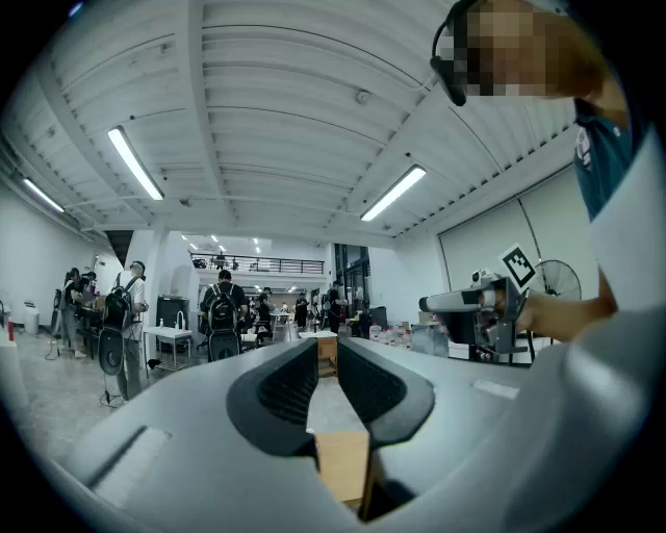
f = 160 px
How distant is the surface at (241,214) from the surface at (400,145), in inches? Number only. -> 89.8
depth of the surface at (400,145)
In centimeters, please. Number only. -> 115.5
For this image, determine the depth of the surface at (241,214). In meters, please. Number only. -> 2.194
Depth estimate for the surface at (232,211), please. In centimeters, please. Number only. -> 200.2
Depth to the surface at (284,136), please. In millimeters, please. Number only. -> 1091
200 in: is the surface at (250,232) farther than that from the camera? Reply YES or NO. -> NO
